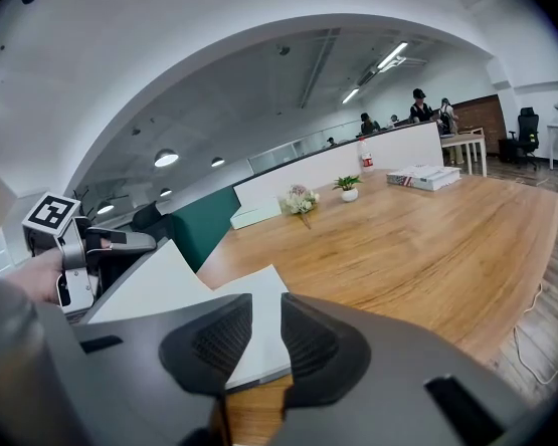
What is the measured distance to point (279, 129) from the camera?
4781 millimetres

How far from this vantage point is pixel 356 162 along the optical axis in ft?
3.024

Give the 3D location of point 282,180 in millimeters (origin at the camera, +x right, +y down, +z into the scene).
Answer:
(21, -273, 948)

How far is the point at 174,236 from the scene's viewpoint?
99.6cm

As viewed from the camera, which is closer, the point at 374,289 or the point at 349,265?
the point at 374,289

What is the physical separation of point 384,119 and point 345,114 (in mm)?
1425

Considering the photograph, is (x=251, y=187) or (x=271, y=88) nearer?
(x=251, y=187)

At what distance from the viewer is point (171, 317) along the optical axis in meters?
0.058

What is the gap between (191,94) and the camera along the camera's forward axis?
2.277 m

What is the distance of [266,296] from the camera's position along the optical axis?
0.235 meters

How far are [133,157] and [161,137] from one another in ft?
3.157

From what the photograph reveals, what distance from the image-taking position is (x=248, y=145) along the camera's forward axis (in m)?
4.877

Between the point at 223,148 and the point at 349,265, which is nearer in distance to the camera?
the point at 349,265

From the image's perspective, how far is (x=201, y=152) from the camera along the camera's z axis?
182.46 inches

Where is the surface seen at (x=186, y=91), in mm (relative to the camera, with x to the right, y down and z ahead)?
(-1805, -2648, 2122)

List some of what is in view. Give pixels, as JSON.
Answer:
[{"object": "raised cover", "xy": [148, 282]}]

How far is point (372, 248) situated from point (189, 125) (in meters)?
4.687

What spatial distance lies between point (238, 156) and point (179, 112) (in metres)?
2.516
